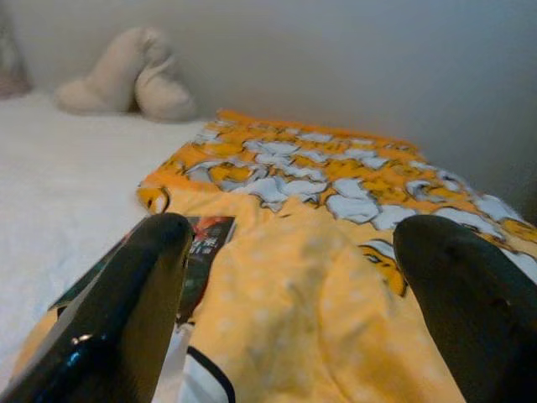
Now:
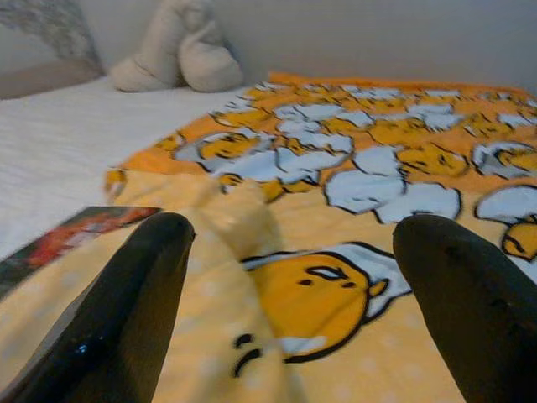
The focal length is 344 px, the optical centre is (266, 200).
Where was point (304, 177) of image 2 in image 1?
[308, 198]
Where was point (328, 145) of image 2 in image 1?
[306, 176]
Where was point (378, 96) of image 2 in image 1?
[318, 139]
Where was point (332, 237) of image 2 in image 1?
[356, 238]
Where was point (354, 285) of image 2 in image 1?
[389, 265]
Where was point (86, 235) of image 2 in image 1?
hidden
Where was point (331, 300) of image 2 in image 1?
[382, 273]
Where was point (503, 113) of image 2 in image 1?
[409, 160]
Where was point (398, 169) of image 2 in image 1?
[367, 195]
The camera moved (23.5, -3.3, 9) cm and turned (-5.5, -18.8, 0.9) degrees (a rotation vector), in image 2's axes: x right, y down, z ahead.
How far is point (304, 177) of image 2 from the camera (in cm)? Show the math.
Same point in image 1: (308, 198)
Lens distortion: small
Corrected for the turn = (308, 198) rotated by (5.5, 18.8, -0.9) degrees = (432, 161)
Disparity in x = 432 - 304 = 128 px
Pixels from centre = 432 - 266 = 166 px
Depth = (focal length * move right - pixels from centre * move ahead) / disparity = (344 * 23.5 - 166 * 9) / 128 = (8084 - 1494) / 128 = 6590 / 128 = 51.5 cm
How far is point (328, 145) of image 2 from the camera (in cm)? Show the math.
Same point in image 1: (306, 176)
Lens distortion: small
Corrected for the turn = (306, 176) rotated by (5.5, 18.8, -0.9) degrees = (430, 136)
Disparity in x = 430 - 328 = 102 px
Pixels from centre = 430 - 266 = 164 px
Depth = (focal length * move right - pixels from centre * move ahead) / disparity = (344 * 23.5 - 164 * 9) / 102 = (8084 - 1476) / 102 = 6608 / 102 = 64.8 cm
